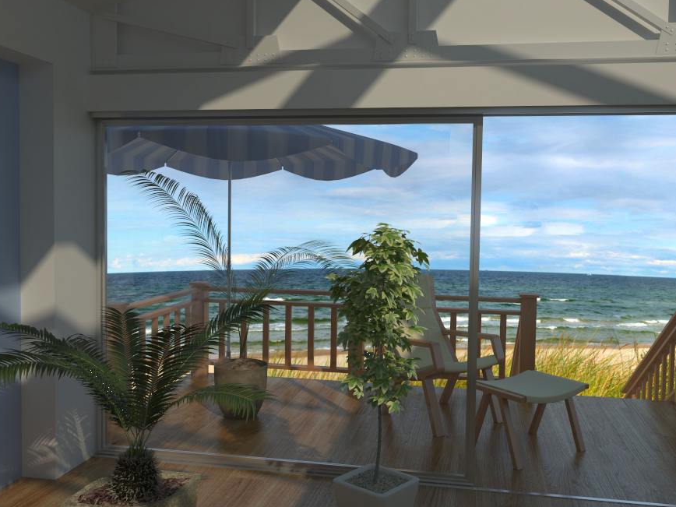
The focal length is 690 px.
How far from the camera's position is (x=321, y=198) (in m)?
3.79

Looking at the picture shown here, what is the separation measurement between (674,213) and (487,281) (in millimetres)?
2703

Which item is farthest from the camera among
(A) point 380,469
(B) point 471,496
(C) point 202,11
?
(C) point 202,11

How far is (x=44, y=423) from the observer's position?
3.73m

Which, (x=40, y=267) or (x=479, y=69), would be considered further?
(x=40, y=267)

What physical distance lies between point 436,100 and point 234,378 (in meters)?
1.90

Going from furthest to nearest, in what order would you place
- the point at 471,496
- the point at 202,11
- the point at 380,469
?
the point at 202,11 > the point at 471,496 > the point at 380,469

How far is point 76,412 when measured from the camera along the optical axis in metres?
3.91

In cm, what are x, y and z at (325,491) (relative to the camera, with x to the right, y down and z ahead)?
(-6, 124, 361)

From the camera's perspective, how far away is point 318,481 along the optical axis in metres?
3.74

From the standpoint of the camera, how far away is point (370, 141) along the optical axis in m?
3.72

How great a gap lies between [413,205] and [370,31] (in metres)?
0.96

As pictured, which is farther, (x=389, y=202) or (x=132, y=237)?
(x=132, y=237)

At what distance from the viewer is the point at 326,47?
371 cm

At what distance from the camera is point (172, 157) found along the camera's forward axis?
13.0ft

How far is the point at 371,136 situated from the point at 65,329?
77.2 inches

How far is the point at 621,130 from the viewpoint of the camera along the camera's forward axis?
9.53 metres

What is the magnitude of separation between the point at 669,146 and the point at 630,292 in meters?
2.07

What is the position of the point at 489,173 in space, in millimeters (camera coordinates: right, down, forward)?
(2190, -1160, 9930)

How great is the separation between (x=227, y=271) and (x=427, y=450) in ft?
4.88

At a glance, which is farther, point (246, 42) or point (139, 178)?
point (139, 178)

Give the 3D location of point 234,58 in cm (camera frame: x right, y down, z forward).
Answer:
(-57, -107, 377)

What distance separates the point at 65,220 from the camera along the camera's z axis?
12.3 feet
